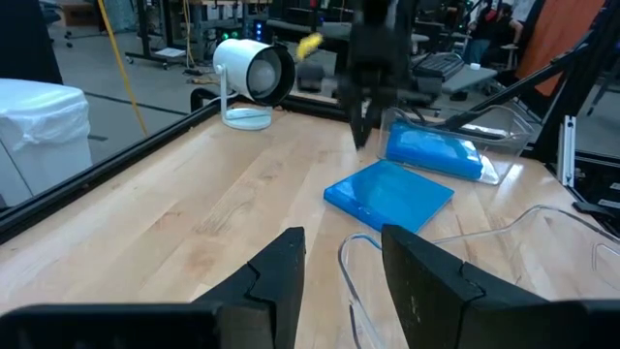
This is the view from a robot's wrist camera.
1. What is the current distance between the fingertips and the blue case at pixel <386, 195>? I need it in centimeters. No need to be exact. Use a full sentence.
The blue case at pixel <386, 195> lies roughly 38 centimeters from the fingertips.
